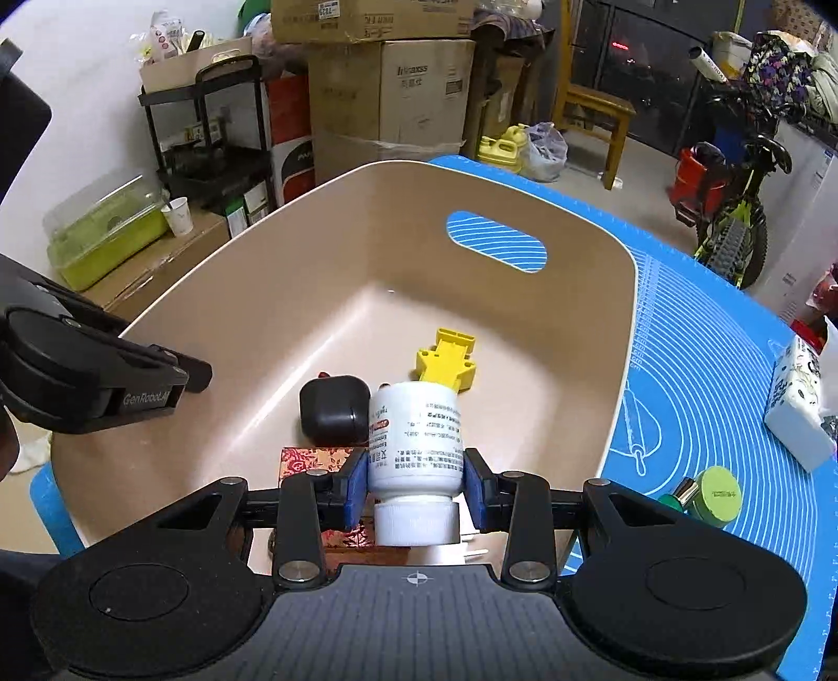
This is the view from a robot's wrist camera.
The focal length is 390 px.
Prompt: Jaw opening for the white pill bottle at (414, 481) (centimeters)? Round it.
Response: 3 centimeters

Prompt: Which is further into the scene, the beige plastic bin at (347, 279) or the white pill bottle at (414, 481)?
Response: the beige plastic bin

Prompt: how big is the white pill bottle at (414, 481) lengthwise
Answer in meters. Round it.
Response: 0.05 meters

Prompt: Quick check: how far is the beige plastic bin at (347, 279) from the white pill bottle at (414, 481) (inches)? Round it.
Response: 9 inches

